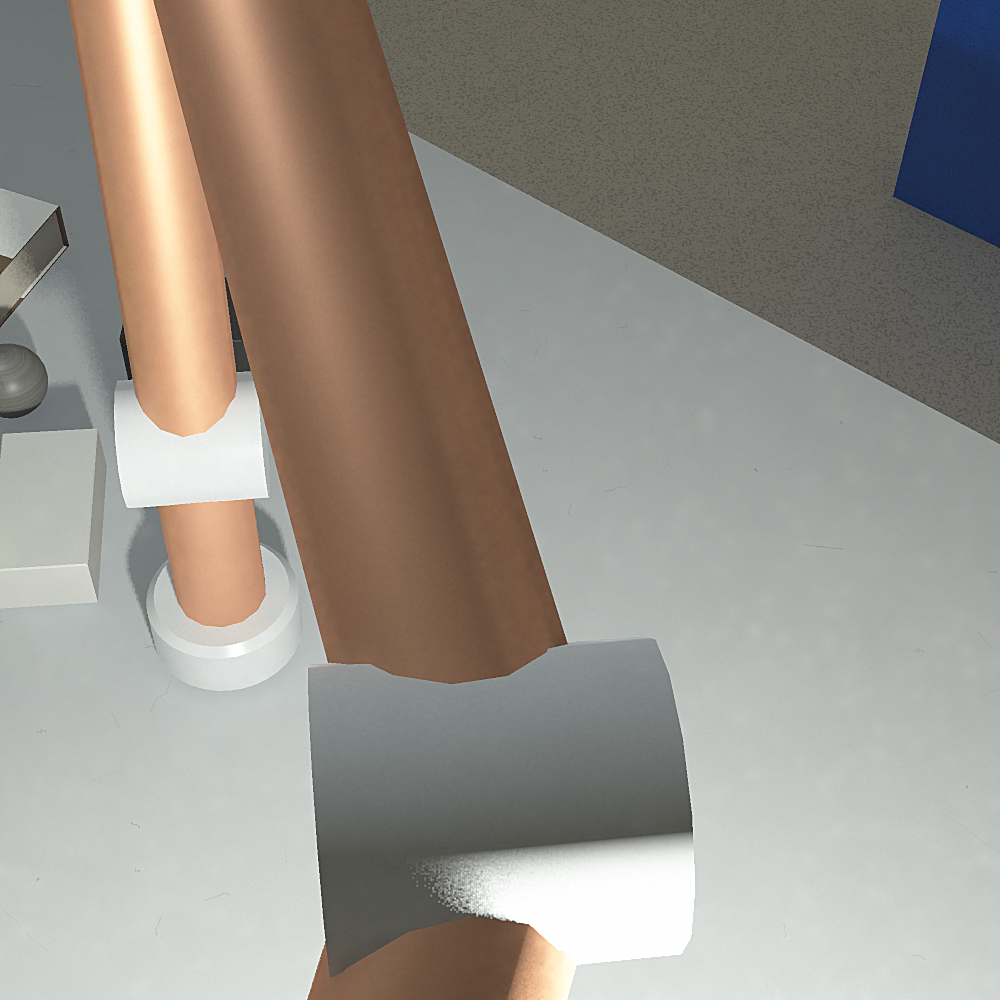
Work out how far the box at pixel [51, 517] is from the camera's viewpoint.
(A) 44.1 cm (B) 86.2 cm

B

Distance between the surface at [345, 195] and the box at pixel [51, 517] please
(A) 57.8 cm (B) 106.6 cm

A

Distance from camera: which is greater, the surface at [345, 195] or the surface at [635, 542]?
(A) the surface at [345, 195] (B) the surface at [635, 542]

B

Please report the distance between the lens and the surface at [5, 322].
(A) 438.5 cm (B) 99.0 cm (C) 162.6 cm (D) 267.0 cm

B

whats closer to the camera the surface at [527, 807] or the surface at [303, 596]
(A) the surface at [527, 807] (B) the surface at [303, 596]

A

